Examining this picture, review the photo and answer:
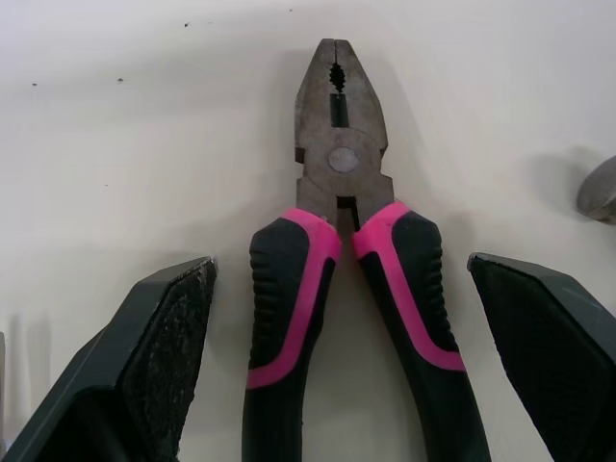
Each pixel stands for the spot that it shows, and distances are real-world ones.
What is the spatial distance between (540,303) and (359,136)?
5.9 cm

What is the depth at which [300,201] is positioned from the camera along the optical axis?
9.6cm

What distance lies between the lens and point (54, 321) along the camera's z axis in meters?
0.10

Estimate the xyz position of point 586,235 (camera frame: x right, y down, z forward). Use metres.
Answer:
(0.083, 0.001, 0.114)

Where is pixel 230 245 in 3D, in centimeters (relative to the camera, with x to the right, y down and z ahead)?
(-2.3, 0.4, 10.7)

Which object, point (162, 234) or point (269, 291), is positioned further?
point (162, 234)

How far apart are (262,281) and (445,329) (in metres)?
0.04

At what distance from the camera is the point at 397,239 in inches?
3.56

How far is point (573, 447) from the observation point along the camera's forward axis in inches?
2.55

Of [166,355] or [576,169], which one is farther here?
[576,169]

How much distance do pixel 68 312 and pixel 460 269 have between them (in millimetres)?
109

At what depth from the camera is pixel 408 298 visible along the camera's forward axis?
8.6 cm

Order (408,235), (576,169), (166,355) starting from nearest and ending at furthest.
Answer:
(166,355)
(408,235)
(576,169)

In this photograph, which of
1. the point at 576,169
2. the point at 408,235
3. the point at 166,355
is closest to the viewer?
the point at 166,355

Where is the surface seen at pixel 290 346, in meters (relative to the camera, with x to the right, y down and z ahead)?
(-0.005, 0.024, 0.081)

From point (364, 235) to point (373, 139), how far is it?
28 millimetres

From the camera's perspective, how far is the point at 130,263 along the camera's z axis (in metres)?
0.10

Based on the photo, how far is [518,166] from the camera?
0.397ft

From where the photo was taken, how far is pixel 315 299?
84 mm

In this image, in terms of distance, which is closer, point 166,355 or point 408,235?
point 166,355

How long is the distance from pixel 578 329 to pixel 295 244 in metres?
0.06

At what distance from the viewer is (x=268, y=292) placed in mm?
85

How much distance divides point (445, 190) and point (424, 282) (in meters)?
0.04
